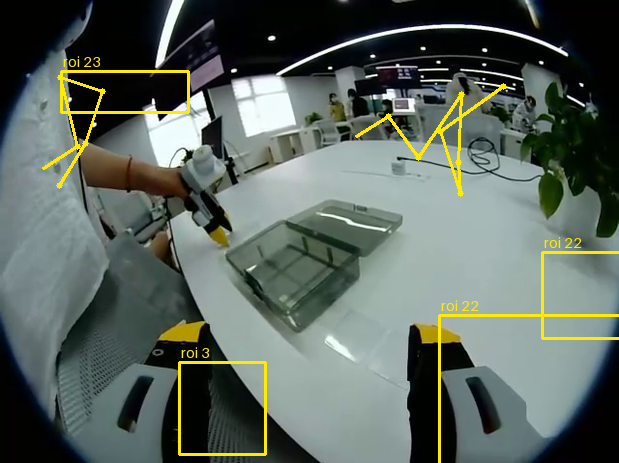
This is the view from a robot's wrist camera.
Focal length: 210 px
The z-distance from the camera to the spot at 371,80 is 2.84 m.
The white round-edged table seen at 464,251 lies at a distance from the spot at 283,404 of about 0.31 m.
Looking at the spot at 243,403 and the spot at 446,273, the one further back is the spot at 446,273.
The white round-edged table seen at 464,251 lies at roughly 0.24 m from the camera.
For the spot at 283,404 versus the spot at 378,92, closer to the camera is the spot at 283,404.
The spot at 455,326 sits 0.16 m from the camera.
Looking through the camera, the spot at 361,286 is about 0.25 m away.
